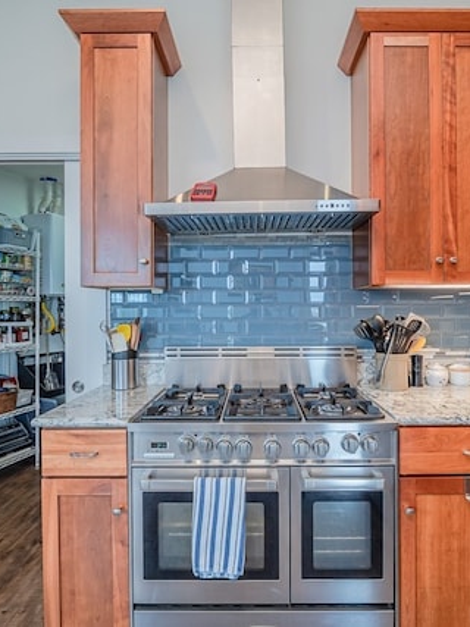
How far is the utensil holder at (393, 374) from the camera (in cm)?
210.7
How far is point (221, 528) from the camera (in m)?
1.585
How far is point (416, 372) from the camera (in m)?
2.240
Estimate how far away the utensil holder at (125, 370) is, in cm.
218.6
